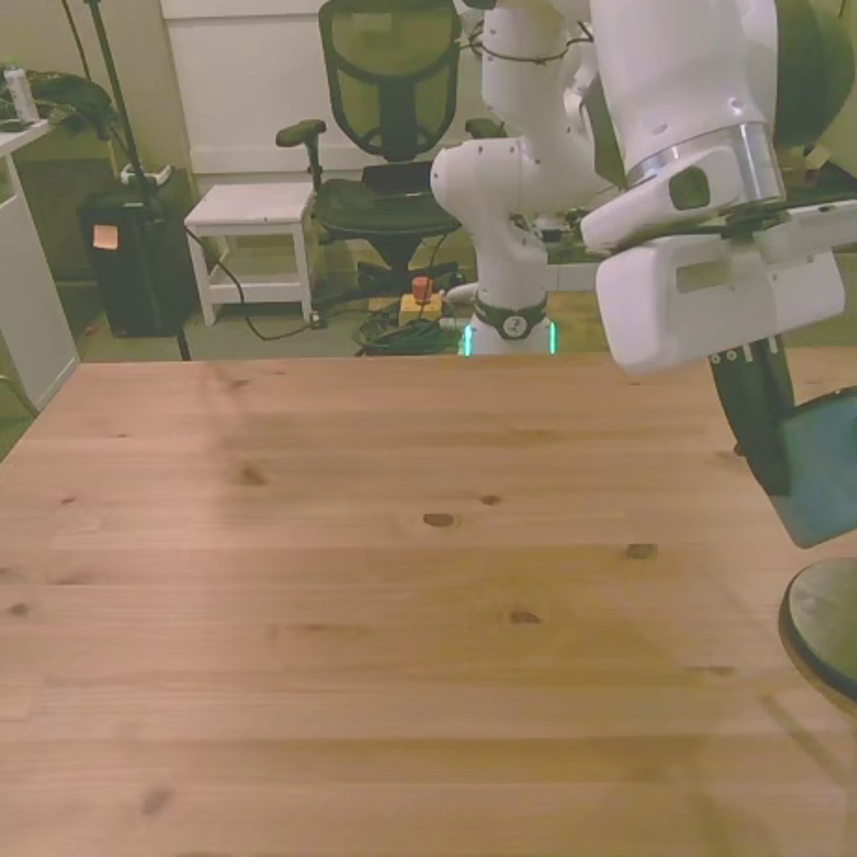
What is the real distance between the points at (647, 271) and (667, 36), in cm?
14.6
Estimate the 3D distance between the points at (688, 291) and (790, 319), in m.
0.096
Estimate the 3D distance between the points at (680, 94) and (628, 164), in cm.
5.1
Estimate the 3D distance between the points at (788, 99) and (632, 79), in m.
0.132
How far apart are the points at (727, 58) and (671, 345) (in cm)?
17.5
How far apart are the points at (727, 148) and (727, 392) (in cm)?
14.8
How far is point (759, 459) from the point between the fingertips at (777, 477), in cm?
1.9
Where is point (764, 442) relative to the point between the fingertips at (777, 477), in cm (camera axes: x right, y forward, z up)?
-1.5, -1.3, 2.3
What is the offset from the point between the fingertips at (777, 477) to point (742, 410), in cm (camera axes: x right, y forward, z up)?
-2.7, -0.9, 4.3
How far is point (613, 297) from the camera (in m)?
0.428
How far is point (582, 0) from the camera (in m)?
0.656
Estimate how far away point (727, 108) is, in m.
0.430
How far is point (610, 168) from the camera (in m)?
0.536
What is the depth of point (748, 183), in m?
0.428
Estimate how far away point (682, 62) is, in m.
0.429
